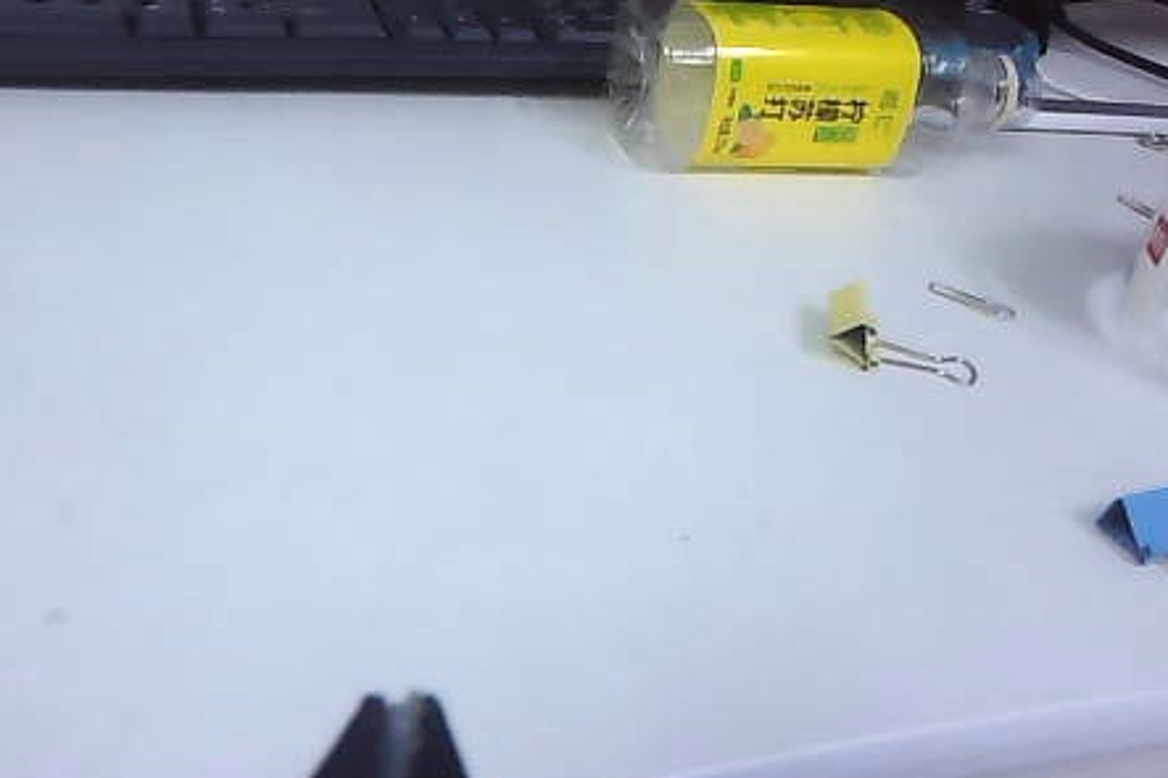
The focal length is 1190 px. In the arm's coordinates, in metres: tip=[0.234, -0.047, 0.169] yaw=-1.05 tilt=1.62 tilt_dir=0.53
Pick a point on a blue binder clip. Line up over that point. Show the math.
Blue binder clip: at (1161, 526)
Spot straight below the gripper: below the picture
Offset right in the picture ≈ 0.181 m
Offset up in the picture ≈ 0.173 m
Picture right, in the arm's axes = (cos(yaw), sin(yaw)) = (cos(-1.05), sin(-1.05)) = (0.498, -0.867)
Picture up, in the arm's axes = (-sin(yaw), cos(yaw)) = (0.867, 0.498)
Move = offset right × picture right + offset up × picture up = 0.181 × (0.498, -0.867) + 0.173 × (0.867, 0.498) = (0.240, -0.071) m
Target = tip + move = (0.234, -0.047) + (0.240, -0.071) = (0.474, -0.118) m
Distance to move = √(0.240² + (-0.071)²) = 0.250 m
Lined up before the move (within 0.02 m)? 0.250 ≥ 0.02, so no
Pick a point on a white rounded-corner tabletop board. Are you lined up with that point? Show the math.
White rounded-corner tabletop board: at (188, 460)
Spot straight below the gripper: below the picture
Offset right in the picture ≈ -0.057 m
Offset up in the picture ≈ 0.163 m
Picture right, in the arm's axes = (cos(yaw), sin(yaw)) = (cos(-1.05), sin(-1.05)) = (0.498, -0.867)
Picture up, in the arm's axes = (-sin(yaw), cos(yaw)) = (0.867, 0.498)
Move = offset right × picture right + offset up × picture up = -0.057 × (0.498, -0.867) + 0.163 × (0.867, 0.498) = (0.113, 0.131) m
Target = tip + move = (0.234, -0.047) + (0.113, 0.131) = (0.347, 0.084) m
Distance to move = √(0.113² + 0.131²) = 0.173 m
Lined up (within 0.02 m)? 0.173 ≥ 0.02, so no
